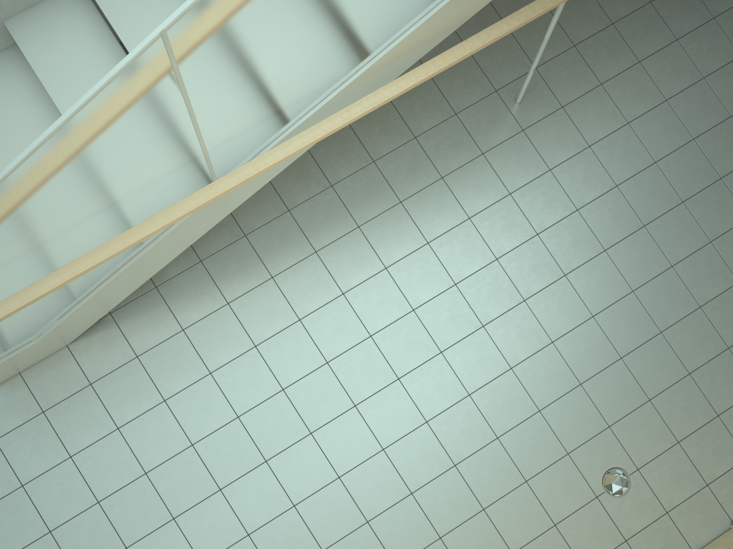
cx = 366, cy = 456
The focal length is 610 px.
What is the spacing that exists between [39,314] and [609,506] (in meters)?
3.50

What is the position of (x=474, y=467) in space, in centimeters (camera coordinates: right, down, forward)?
(67, 7, 378)

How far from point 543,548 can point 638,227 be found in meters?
2.20

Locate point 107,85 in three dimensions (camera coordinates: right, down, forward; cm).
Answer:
(-95, -136, 222)

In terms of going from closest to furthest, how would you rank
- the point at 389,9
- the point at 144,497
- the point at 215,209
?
the point at 389,9 < the point at 215,209 < the point at 144,497

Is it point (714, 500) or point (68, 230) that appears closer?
point (68, 230)

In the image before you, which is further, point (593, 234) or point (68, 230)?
point (593, 234)

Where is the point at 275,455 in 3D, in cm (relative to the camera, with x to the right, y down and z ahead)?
(-55, 0, 372)

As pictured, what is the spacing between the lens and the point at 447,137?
3.99m

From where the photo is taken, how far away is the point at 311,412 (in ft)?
12.3

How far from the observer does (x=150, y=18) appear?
327 centimetres

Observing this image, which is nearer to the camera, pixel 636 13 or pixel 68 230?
pixel 68 230

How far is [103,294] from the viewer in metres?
3.44

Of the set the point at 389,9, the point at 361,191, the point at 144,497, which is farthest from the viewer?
the point at 361,191

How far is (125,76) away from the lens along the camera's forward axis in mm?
2242

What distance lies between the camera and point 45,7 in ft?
11.2

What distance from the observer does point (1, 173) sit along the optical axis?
2.32m

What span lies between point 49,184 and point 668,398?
3.60m

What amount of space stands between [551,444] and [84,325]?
9.63 ft

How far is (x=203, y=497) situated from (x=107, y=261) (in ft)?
4.63

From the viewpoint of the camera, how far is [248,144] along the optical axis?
9.88 feet

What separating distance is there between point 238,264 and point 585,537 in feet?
9.05

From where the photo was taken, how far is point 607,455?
3.83 meters
